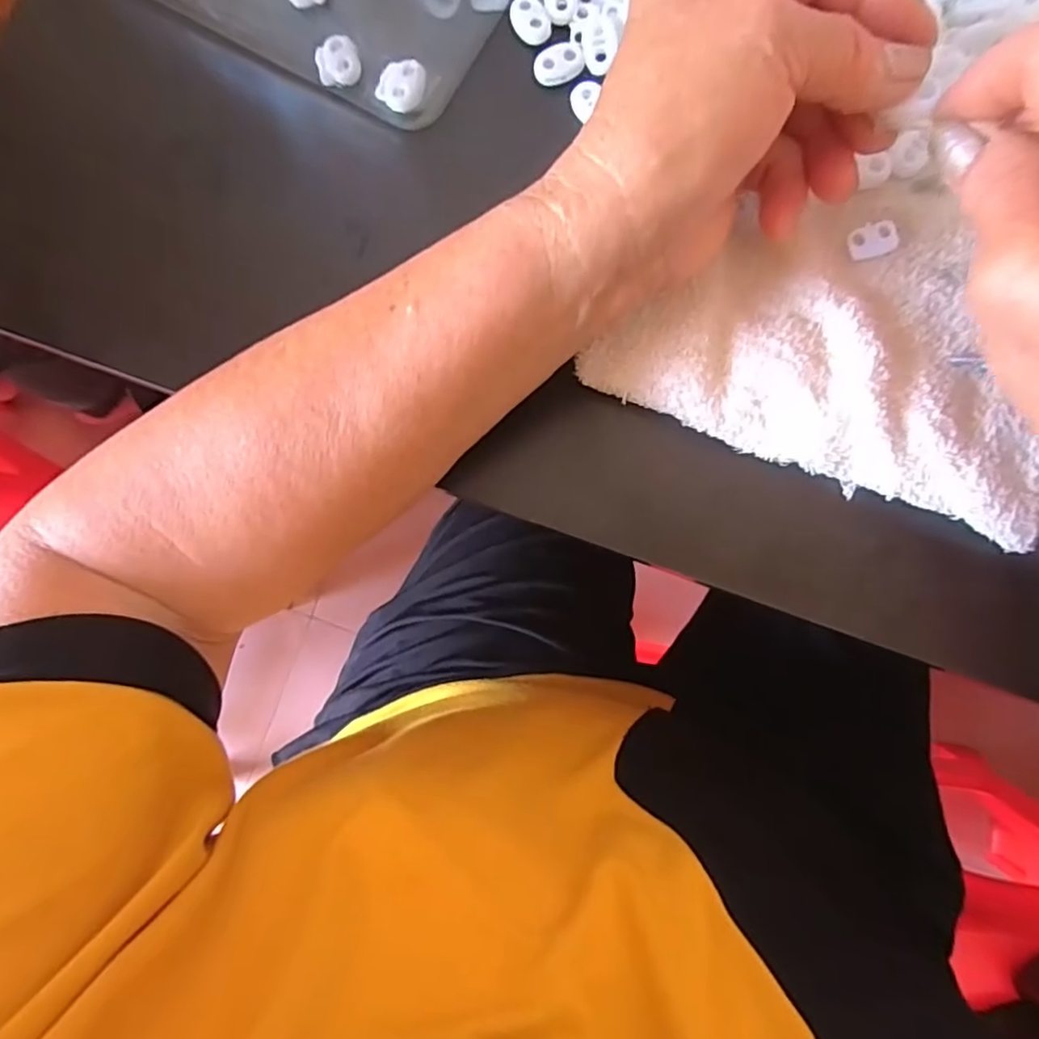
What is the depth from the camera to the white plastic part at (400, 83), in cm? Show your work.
Edge pixels: (404, 59), (404, 114)
Real size across the view ≈ 2.5 cm
Size in pixels = 114 - 59 = 55 px
Focal length ≈ 640 px
Depth = focal length * real size / size in pixels = 640 * 2.5 / 55 = 29.1 cm
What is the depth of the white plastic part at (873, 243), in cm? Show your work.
Edge pixels: (847, 247), (898, 234)
Real size across the view ≈ 2.1 cm
Size in pixels = sqrt((898 - 847)^2 + (247 - 234)^2) = 53 px
Depth = focal length * real size / size in pixels = 640 * 2.1 / 53 = 25.4 cm
